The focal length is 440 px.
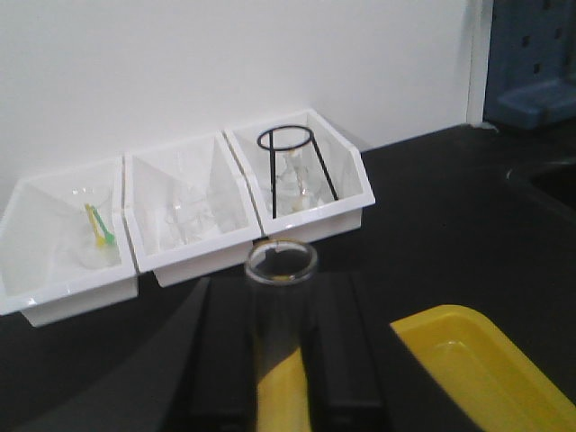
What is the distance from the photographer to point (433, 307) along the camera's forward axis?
0.498m

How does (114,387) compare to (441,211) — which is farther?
(441,211)

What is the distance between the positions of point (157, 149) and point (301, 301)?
0.642m

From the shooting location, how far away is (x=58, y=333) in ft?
1.770

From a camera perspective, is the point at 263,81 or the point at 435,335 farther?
the point at 263,81

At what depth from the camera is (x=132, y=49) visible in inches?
24.55

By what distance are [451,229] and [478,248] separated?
0.156 ft

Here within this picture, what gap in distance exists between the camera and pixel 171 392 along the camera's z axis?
0.069 meters

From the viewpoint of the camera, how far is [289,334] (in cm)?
9.2

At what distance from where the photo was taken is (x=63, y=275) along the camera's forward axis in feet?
2.026

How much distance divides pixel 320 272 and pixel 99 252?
31.9cm

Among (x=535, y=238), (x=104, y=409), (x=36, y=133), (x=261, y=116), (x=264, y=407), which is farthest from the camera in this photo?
(x=261, y=116)

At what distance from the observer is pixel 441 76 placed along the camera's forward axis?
797mm

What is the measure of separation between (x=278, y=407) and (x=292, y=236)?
497mm

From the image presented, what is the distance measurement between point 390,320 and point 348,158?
0.223m

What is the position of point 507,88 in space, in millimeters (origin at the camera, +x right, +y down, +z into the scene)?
(415, -194, 815)

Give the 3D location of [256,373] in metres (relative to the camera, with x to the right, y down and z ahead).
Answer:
(-0.005, 0.036, 0.090)

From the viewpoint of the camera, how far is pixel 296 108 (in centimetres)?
74.4

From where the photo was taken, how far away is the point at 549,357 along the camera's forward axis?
42.6 centimetres

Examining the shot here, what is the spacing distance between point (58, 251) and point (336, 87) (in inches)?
19.77

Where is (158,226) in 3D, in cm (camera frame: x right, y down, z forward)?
(-17.6, 4.5, 65.1)

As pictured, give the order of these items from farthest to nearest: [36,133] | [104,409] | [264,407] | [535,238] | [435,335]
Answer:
[36,133], [535,238], [435,335], [264,407], [104,409]

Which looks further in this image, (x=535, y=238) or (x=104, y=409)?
(x=535, y=238)
